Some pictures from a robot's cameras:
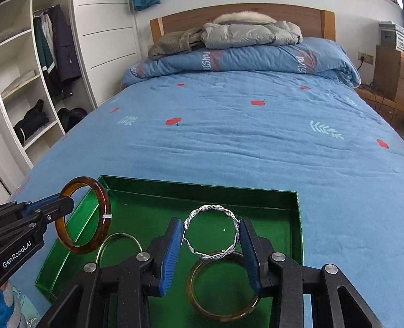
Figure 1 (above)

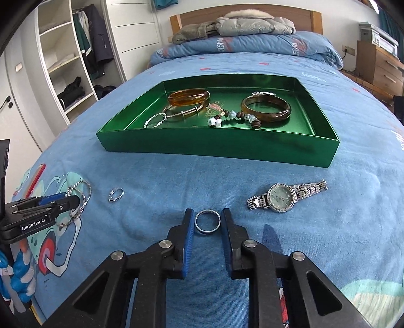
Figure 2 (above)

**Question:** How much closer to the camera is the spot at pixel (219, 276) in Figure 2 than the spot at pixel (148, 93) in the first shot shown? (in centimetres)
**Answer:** 68.4 centimetres

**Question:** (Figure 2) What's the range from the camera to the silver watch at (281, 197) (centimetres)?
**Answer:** 11.1 centimetres

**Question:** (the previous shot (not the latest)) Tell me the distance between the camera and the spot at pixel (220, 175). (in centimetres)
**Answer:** 28.1 centimetres

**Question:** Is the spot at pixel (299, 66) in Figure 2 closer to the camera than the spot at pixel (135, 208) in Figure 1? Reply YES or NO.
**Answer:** NO

